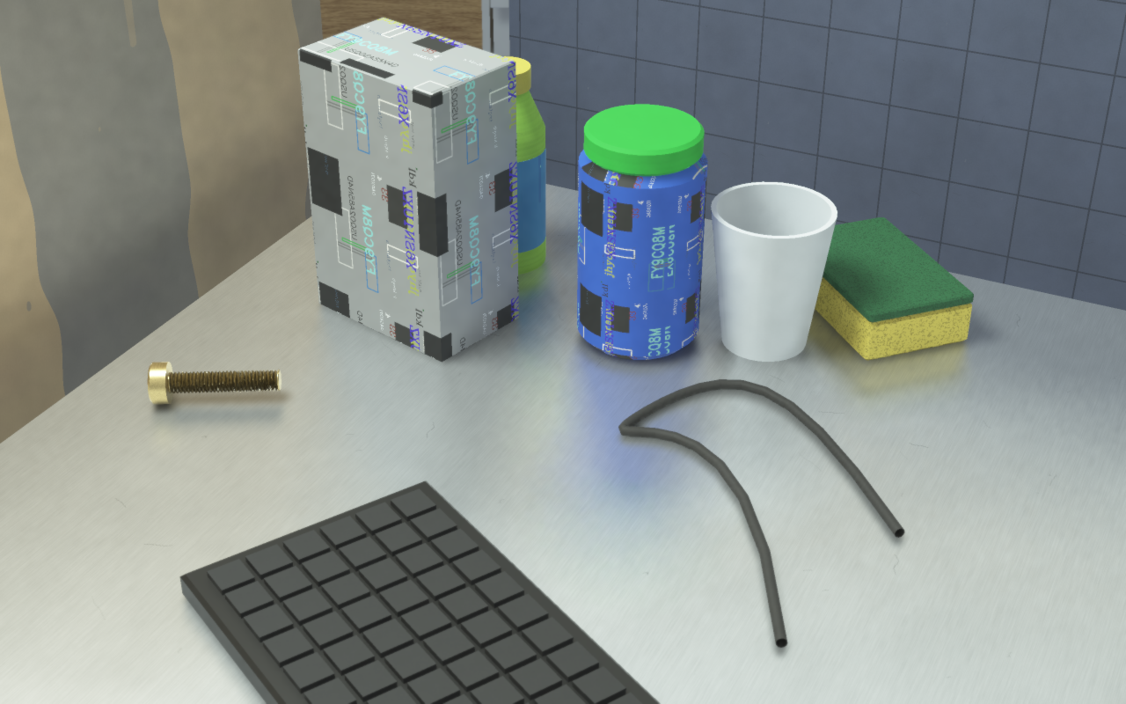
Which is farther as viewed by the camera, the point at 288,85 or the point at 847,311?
the point at 288,85

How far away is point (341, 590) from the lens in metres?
0.734

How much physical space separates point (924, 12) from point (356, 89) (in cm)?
46.1

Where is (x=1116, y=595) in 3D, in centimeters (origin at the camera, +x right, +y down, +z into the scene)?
(25.5, 11.2, 76.0)

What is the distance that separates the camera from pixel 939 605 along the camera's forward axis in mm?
753

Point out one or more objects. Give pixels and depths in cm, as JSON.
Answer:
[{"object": "bolt", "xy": [206, 382], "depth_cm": 88.6}]

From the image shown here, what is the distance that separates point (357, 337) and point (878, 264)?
0.306 metres

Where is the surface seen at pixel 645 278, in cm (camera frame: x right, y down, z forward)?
(4.5, -4.0, 89.8)

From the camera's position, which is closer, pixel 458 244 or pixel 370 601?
pixel 370 601

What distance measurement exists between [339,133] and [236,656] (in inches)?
12.53

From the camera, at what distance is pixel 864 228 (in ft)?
3.291

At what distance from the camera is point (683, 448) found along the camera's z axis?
85.9cm

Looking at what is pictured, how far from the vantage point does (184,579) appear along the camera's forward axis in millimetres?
747

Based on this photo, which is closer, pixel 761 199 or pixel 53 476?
pixel 53 476

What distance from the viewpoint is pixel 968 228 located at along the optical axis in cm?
121.3

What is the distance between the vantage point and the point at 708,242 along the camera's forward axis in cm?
105.4

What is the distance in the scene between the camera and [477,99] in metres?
0.874

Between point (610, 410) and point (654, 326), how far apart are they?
0.191 ft
